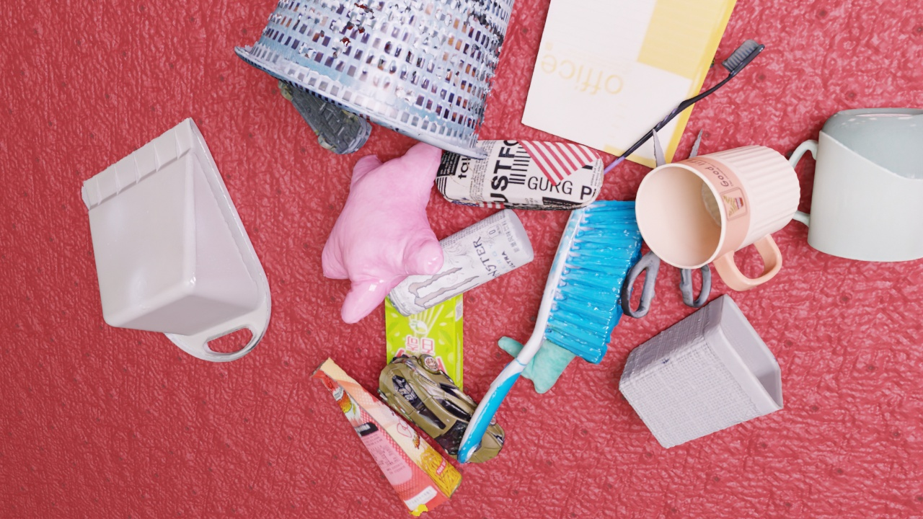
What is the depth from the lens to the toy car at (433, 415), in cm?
72.3
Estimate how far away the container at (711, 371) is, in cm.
61.1
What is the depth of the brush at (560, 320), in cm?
64.4
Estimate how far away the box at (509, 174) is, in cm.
62.1
